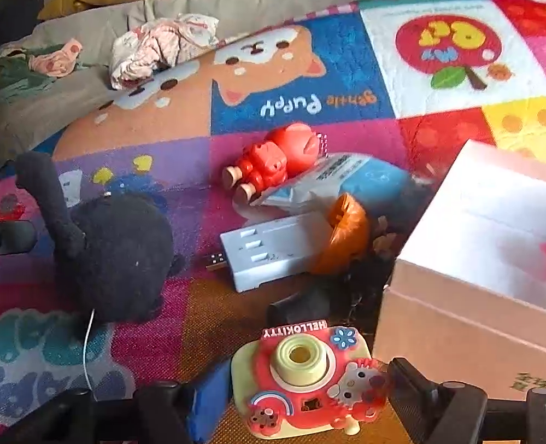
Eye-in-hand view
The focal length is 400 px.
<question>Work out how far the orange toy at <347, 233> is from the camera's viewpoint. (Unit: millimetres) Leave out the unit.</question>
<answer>251</answer>
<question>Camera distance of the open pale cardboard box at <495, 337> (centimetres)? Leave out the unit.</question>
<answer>15.5</answer>
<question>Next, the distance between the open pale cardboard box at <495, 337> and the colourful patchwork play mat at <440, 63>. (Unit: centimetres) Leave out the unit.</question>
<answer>36.8</answer>
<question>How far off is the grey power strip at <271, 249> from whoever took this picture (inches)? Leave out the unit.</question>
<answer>10.5</answer>
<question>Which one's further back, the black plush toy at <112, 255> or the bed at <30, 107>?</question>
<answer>bed</answer>
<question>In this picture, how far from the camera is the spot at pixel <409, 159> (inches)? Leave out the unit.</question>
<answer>15.1</answer>
